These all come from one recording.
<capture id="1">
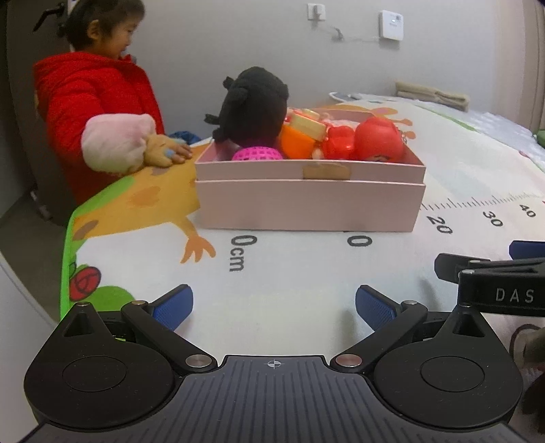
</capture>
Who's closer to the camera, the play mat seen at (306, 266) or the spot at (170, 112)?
the play mat seen at (306, 266)
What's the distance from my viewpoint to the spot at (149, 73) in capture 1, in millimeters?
roughly 934 mm
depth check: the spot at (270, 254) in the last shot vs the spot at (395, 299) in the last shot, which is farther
the spot at (270, 254) in the last shot
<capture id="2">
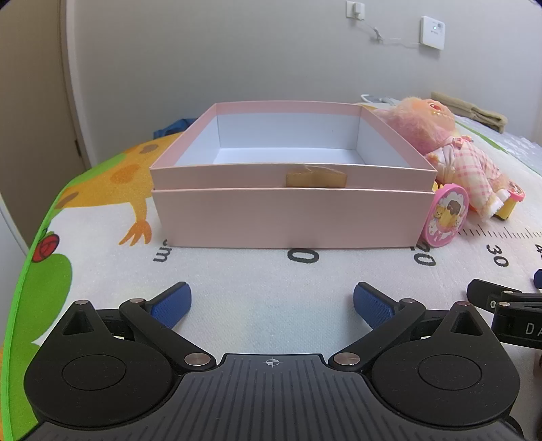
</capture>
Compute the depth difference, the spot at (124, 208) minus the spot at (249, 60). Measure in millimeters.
roughly -737 mm
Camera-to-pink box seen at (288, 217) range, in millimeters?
roughly 185 mm
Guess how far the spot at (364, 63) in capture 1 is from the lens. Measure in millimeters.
roughly 1024 mm
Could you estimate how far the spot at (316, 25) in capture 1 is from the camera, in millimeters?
roughly 902 mm
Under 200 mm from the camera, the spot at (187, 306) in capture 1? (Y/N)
Y
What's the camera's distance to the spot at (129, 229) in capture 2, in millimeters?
roughly 228 mm
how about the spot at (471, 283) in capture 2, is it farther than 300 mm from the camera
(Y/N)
N
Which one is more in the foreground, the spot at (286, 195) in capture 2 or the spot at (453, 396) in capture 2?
the spot at (453, 396) in capture 2
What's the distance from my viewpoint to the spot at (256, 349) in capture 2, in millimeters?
roughly 141 mm
